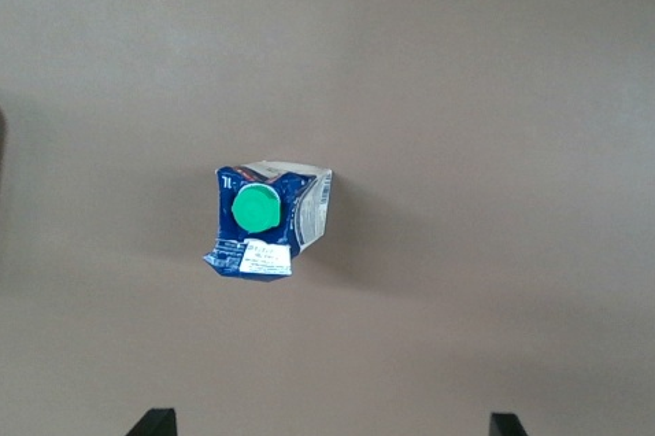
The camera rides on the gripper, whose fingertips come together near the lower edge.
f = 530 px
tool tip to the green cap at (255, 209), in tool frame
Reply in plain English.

Estimate: 2.7 inches to the left, 2.0 inches up and 8.3 inches forward.

